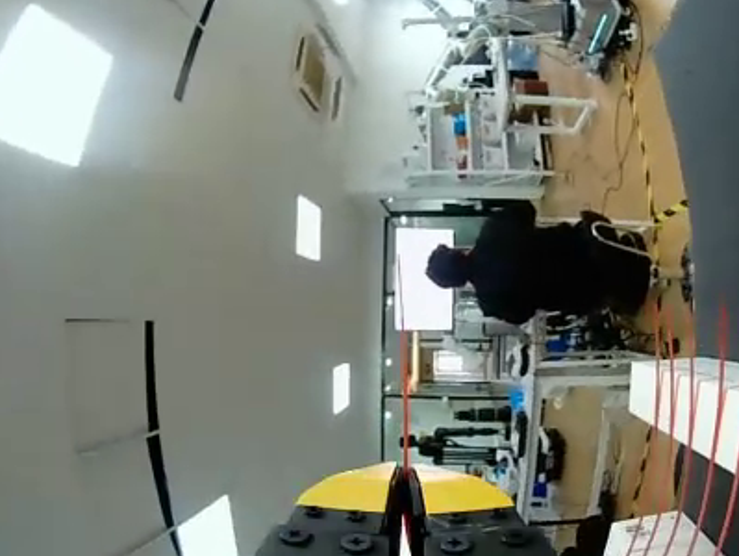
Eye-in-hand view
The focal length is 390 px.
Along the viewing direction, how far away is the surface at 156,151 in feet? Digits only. 6.0
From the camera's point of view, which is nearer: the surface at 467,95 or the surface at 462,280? surface at 462,280
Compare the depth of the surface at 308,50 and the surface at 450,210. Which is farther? surface at 450,210
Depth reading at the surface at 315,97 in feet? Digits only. 12.8
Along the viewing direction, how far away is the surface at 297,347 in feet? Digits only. 12.1
